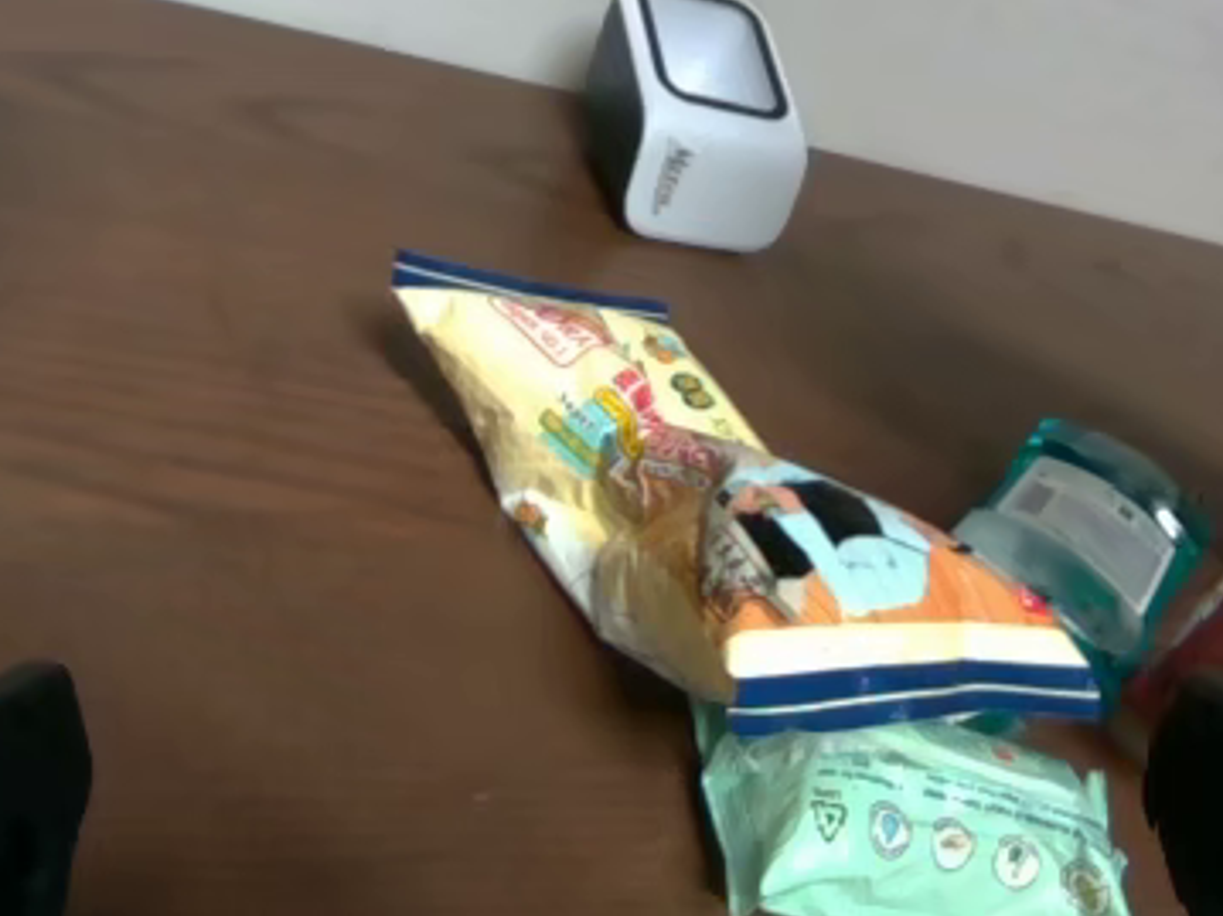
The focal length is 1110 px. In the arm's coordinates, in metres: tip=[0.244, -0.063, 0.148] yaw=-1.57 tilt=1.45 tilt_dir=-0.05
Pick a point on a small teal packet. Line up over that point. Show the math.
Small teal packet: at (918, 835)
Going straight down, the gripper lands: below the picture
Gap right in the picture ≈ 0.125 m
Gap up in the picture ≈ 0.092 m
Picture right, in the arm's axes = (cos(yaw), sin(yaw)) = (cos(-1.57), sin(-1.57)) = (0.001, -1.000)
Picture up, in the arm's axes = (-sin(yaw), cos(yaw)) = (1.000, 0.001)
Move = gap right × picture right + gap up × picture up = 0.125 × (0.001, -1.000) + 0.092 × (1.000, 0.001) = (0.092, -0.125) m
Target = tip + move = (0.244, -0.063) + (0.092, -0.125) = (0.336, -0.188) m
Distance to move = √(0.092² + (-0.125)²) = 0.155 m
Already lined up (within 0.02 m)? 0.155 ≥ 0.02, so no
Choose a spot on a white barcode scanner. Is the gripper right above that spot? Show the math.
White barcode scanner: at (696, 148)
Going straight down, the gripper lands: below the picture
Gap right in the picture ≈ 0.077 m
Gap up in the picture ≈ 0.395 m
Picture right, in the arm's axes = (cos(yaw), sin(yaw)) = (cos(-1.57), sin(-1.57)) = (0.001, -1.000)
Picture up, in the arm's axes = (-sin(yaw), cos(yaw)) = (1.000, 0.001)
Move = gap right × picture right + gap up × picture up = 0.077 × (0.001, -1.000) + 0.395 × (1.000, 0.001) = (0.395, -0.077) m
Target = tip + move = (0.244, -0.063) + (0.395, -0.077) = (0.639, -0.140) m
Distance to move = √(0.395² + (-0.077)²) = 0.402 m
Lined up (within 0.02 m)? 0.402 ≥ 0.02, so no
